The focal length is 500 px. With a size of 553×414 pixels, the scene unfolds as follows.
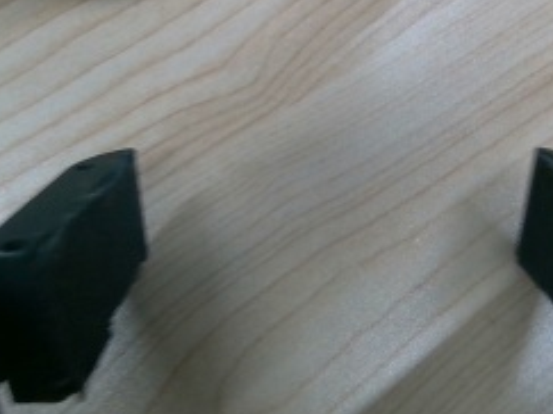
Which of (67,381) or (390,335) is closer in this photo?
(67,381)

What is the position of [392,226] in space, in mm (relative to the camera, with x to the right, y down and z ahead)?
(25, 4, 105)

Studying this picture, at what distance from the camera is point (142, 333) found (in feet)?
0.32

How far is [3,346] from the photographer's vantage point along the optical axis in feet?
0.22

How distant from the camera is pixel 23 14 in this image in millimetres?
128

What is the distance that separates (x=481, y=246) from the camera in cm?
10.2

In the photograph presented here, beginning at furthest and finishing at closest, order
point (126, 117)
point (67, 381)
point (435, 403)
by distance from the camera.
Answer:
point (126, 117) > point (435, 403) > point (67, 381)

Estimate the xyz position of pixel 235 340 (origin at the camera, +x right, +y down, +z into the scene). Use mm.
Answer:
(-8, 26, 97)

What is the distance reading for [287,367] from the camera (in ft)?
0.31

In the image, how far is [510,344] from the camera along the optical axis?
0.10m

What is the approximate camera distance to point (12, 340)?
67mm

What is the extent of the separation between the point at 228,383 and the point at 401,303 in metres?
0.04

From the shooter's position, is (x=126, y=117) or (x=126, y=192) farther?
(x=126, y=117)

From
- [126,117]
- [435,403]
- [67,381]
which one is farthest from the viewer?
[126,117]

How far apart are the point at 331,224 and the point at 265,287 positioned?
1.9 cm

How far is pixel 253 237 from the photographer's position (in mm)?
105

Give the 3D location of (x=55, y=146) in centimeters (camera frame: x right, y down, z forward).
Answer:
(-5.0, -1.4, 11.4)

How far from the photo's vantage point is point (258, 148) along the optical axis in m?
0.11

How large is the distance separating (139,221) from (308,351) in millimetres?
40

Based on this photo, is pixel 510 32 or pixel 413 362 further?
pixel 510 32

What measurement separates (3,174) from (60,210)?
0.05m

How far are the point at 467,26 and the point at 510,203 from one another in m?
0.05

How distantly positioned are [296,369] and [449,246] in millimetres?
40
